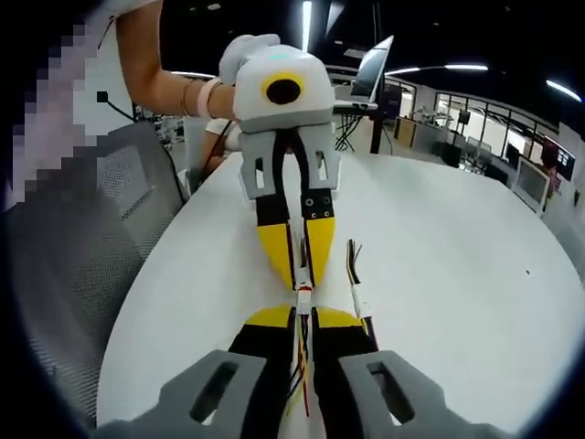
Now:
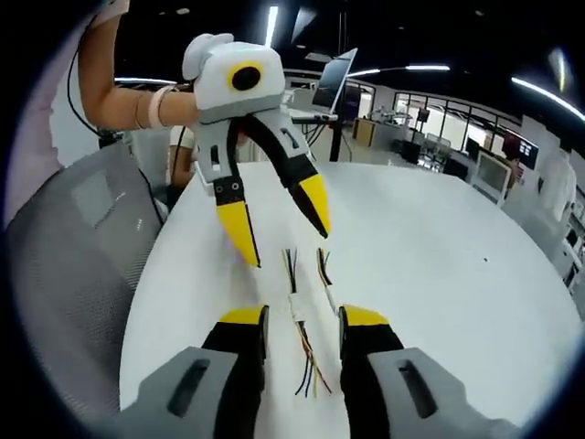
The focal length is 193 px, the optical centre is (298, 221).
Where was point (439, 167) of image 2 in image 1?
[479, 173]
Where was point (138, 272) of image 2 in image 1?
[152, 250]
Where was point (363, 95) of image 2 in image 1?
[404, 94]
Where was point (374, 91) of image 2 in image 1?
[415, 90]
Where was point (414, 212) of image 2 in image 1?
[456, 212]
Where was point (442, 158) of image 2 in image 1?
[483, 164]
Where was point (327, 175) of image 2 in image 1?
[367, 166]
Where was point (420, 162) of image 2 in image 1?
[461, 166]
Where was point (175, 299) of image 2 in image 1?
[181, 280]
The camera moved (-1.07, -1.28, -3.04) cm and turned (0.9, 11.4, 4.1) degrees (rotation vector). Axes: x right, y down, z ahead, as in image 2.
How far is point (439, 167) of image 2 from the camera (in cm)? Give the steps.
Match in image 1: (479, 173)
Lens distortion: too large to triangulate
Depth by eye ≈ 359.0 cm
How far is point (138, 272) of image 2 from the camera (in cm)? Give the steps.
Match in image 1: (152, 250)
Lens distortion: too large to triangulate
Depth by eye ≈ 19.7 cm
